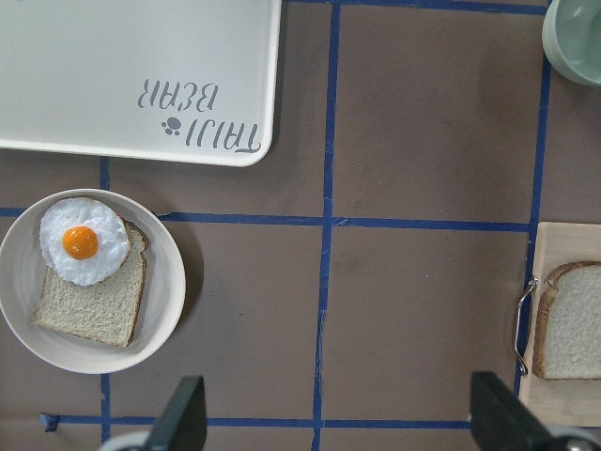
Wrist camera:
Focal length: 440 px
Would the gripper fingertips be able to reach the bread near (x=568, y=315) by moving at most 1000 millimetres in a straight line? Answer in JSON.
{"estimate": true}

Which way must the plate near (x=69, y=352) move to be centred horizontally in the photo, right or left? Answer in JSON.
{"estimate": "right"}

